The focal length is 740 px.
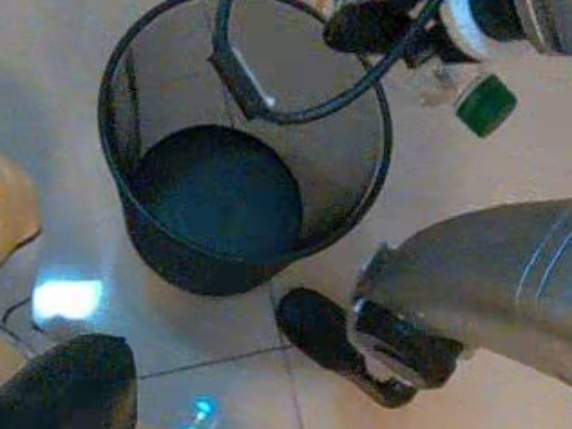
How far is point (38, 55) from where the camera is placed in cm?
81.4

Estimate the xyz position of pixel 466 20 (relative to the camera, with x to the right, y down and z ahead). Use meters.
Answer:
(0.081, -0.086, 0.339)

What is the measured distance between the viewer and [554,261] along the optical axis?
33.8 cm

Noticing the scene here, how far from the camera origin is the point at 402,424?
0.780m

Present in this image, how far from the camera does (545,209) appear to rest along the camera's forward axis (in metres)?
0.370

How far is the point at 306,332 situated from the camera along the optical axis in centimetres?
77.4

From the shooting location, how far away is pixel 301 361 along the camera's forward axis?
0.785 meters

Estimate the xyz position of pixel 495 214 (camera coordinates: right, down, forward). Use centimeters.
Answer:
(11.5, 0.0, 40.5)

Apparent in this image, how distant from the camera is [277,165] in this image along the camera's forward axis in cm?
83.7

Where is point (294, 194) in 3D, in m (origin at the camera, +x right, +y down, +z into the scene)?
(0.009, -0.021, 0.833)

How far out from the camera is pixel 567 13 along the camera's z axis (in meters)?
0.297

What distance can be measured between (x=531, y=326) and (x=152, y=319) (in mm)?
504

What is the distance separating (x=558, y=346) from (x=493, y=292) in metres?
0.050

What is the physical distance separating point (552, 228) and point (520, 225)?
0.082 ft

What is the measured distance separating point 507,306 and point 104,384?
297mm

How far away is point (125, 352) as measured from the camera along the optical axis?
0.106 m
